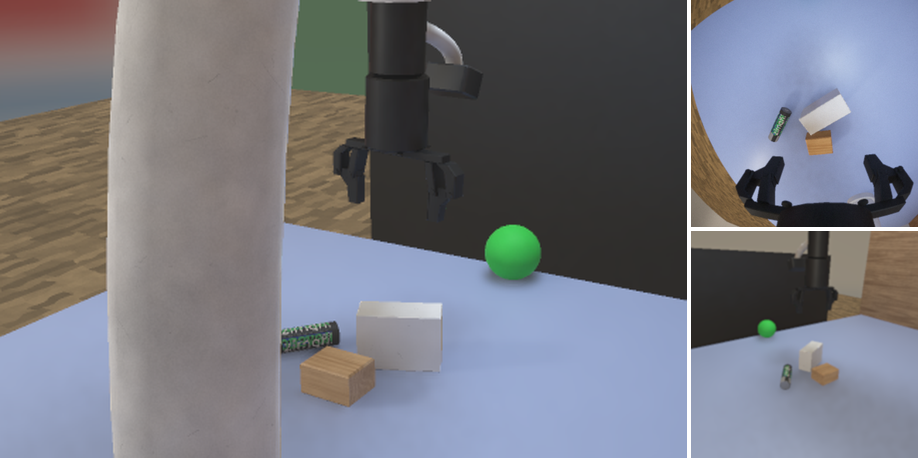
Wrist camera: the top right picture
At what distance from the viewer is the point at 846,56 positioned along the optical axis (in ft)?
0.612

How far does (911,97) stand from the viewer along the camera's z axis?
0.616 ft

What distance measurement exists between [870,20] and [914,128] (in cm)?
24.6

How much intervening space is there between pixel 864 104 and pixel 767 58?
19.2 centimetres

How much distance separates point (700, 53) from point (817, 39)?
28.3 cm

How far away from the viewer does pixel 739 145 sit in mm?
290

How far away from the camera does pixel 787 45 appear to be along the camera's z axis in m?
0.193

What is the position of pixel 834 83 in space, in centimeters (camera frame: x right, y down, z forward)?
(5.0, -5.1, 20.5)

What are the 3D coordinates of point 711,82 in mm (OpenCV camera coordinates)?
(-219, -70, 239)

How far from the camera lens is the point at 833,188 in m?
0.303

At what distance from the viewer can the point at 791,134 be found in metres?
0.254

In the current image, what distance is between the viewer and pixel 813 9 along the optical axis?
0.164 m

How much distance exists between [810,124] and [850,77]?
4.03 inches

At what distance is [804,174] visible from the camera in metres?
0.294

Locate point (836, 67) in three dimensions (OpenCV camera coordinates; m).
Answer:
(0.051, -0.076, 0.195)

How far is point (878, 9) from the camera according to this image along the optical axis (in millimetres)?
142

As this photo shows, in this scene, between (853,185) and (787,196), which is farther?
(787,196)

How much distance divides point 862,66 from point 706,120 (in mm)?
389

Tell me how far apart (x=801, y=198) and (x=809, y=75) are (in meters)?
0.359
